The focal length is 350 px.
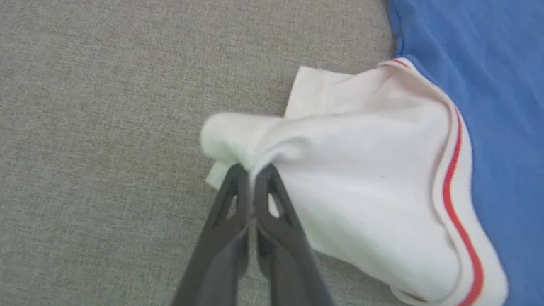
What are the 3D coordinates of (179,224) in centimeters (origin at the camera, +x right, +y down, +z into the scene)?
(-4.1, 3.2, 14.8)

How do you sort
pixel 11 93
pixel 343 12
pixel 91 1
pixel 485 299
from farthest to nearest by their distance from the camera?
1. pixel 343 12
2. pixel 91 1
3. pixel 11 93
4. pixel 485 299

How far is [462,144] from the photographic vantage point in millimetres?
156

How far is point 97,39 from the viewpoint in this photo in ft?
0.577

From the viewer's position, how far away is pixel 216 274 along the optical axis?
6.6cm

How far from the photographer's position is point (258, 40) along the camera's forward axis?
19.5 cm

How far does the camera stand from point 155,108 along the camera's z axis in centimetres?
16.5

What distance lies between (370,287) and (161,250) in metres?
0.093

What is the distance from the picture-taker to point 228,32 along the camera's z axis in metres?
0.193

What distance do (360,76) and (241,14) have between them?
0.256 ft

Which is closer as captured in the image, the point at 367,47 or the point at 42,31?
the point at 42,31

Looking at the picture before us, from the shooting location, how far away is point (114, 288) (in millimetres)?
135

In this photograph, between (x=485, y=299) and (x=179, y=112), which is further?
(x=179, y=112)

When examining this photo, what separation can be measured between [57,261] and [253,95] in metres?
0.118

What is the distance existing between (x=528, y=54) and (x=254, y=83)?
18.6 centimetres

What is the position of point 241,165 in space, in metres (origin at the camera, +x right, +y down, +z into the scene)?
(-0.009, 0.003, 0.098)

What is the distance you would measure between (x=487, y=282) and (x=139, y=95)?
168 millimetres

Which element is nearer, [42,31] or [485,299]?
[485,299]

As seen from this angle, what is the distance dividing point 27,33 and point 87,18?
1.28 inches

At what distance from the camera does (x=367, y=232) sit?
0.400 feet

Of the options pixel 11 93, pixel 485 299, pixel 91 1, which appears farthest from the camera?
pixel 91 1

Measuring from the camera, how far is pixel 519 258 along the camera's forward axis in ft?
0.542

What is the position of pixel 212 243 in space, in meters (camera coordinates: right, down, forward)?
(-0.013, 0.019, 0.073)
